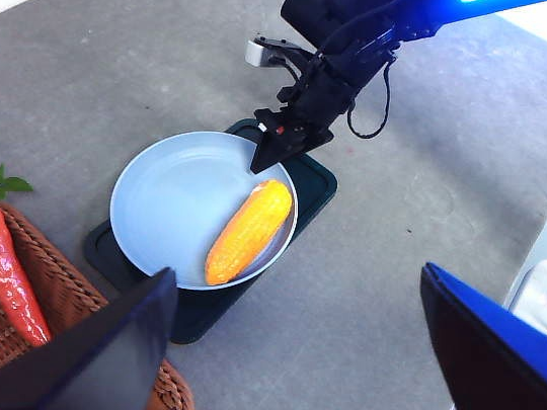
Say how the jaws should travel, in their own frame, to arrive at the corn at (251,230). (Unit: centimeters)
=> The fingertips will meet the corn at (251,230) after a gripper-frame move of 5.3 centimeters to the left, 16.2 centimeters down and 32.7 centimeters forward.
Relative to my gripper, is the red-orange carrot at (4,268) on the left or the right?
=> Looks like left.
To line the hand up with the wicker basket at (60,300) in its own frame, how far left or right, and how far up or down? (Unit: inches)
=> The sideways and vertical offset from the gripper's axis to the wicker basket at (60,300) is 8.6 inches to the left and 7.4 inches down.
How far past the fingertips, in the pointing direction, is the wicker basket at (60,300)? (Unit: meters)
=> The wicker basket at (60,300): 0.246 meters.
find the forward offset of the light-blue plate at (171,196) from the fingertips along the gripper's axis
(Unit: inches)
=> About 15.3 inches along the axis.
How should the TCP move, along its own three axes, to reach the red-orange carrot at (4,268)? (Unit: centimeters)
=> The gripper should go 26.2 centimeters to the left, 15.6 centimeters down and 24.6 centimeters forward.
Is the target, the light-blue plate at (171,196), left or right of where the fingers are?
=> Left, I think.
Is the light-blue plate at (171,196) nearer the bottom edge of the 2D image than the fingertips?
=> No.
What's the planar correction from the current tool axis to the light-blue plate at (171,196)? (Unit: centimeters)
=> The alignment correction needed for the light-blue plate at (171,196) in gripper coordinates is 15.2 centimeters to the left and 15.0 centimeters down.
